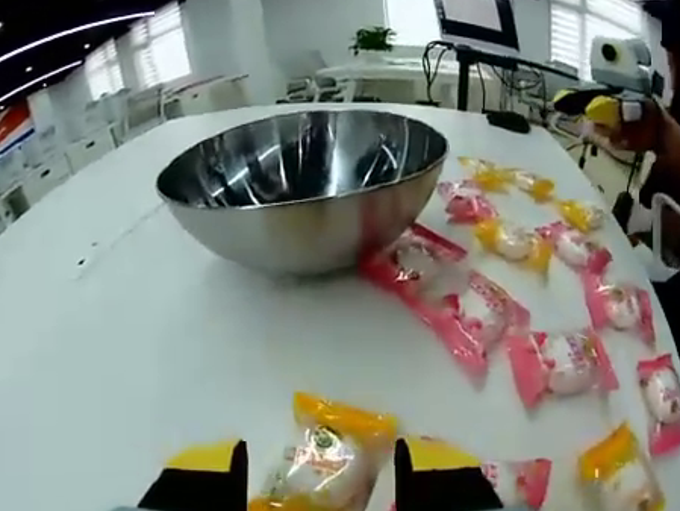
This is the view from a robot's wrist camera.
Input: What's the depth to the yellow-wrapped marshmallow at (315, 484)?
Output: 102mm.
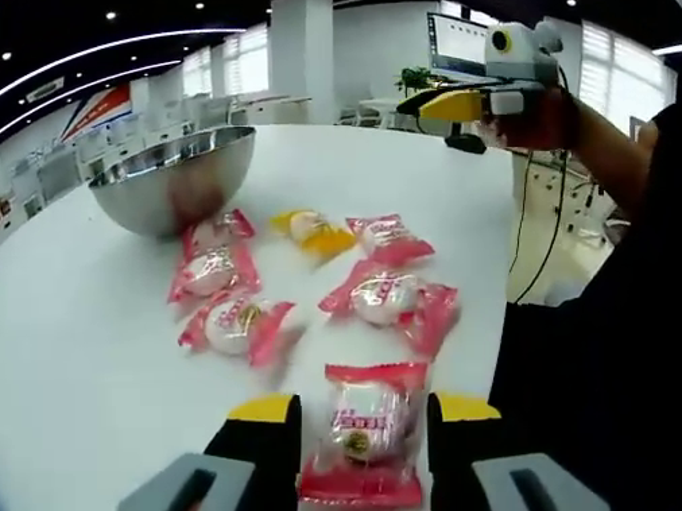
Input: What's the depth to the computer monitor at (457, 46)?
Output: 680mm.
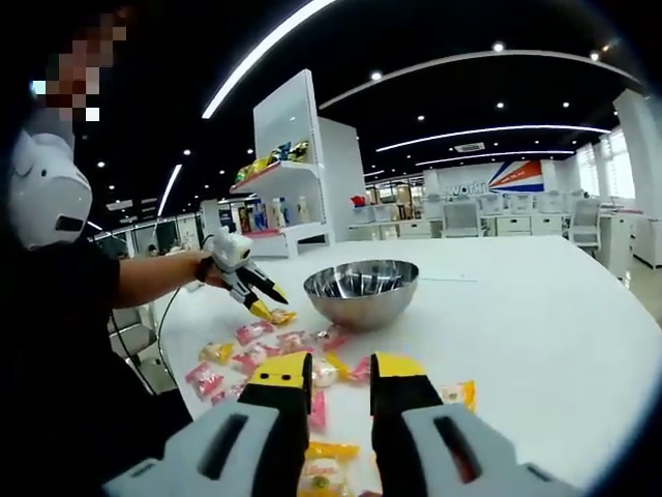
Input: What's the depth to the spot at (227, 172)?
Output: 5026mm.
